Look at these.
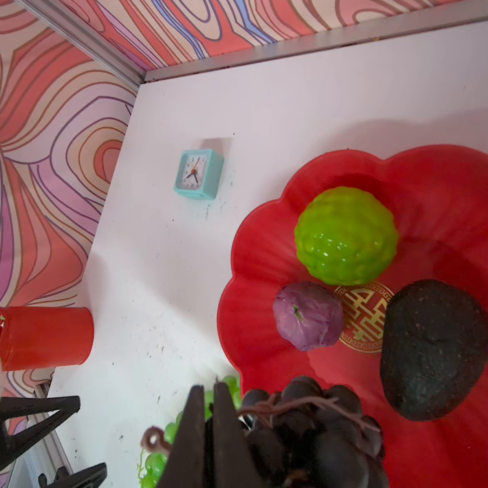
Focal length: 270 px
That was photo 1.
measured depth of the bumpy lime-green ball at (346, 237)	206 mm
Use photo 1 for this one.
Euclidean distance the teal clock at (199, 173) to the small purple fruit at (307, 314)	241 mm
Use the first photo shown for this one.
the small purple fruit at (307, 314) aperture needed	57 mm
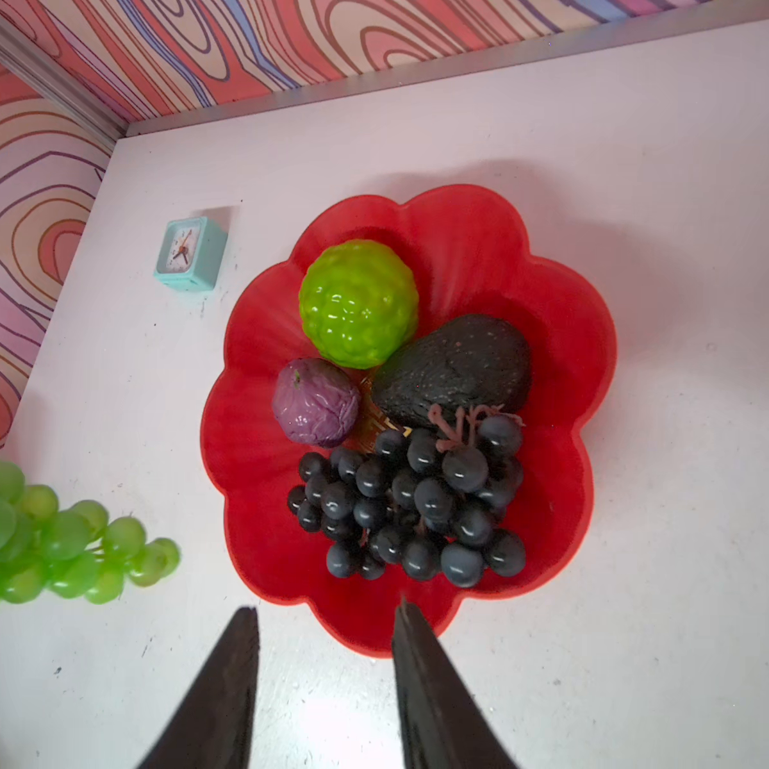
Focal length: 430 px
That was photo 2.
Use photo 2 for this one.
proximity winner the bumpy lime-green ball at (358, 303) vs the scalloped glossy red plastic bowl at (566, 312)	the scalloped glossy red plastic bowl
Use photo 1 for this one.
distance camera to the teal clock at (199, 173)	390 mm
